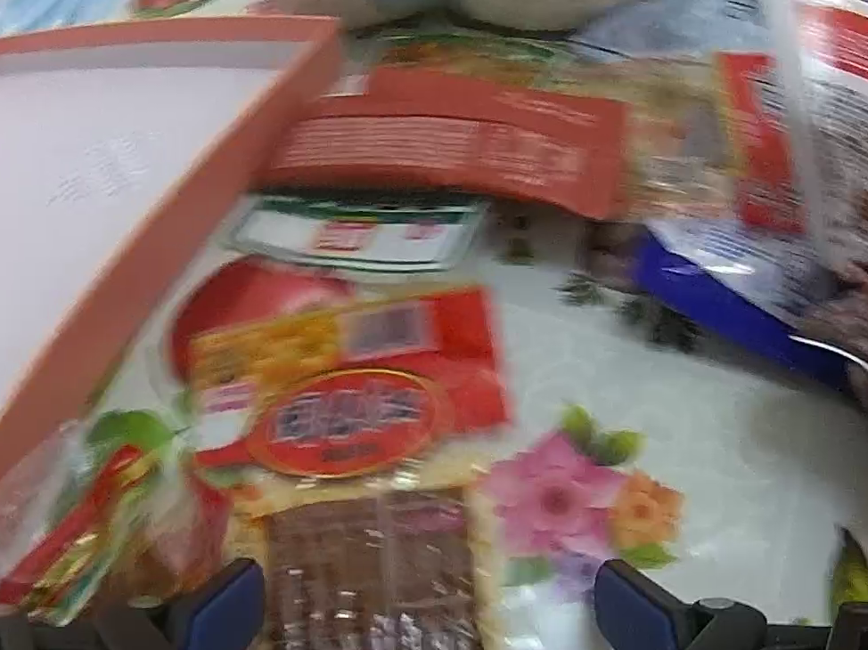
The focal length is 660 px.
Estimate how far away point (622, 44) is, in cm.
25.7
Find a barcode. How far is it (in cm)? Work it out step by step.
Location: (382, 330)
Opposite edges: (343, 336), (430, 324)
Span in pixels = √((430 − 343)² + (336 − 324)²) = 88 px
Actual span ≈ 2.8 cm
Distance = focal length × actual span / span in pixels = 660 × 2.8 / 88 = 21.0 cm
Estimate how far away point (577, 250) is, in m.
0.228
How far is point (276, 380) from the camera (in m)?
0.207
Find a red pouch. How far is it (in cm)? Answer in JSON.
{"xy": [417, 130], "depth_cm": 22.4}
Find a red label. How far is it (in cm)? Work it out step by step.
Location: (348, 423)
Opposite edges: (249, 447), (444, 398)
Span in pixels = √((444 − 249)² + (447 − 398)²) = 201 px
Actual span ≈ 6.1 cm
Distance = focal length × actual span / span in pixels = 660 × 6.1 / 201 = 20.0 cm
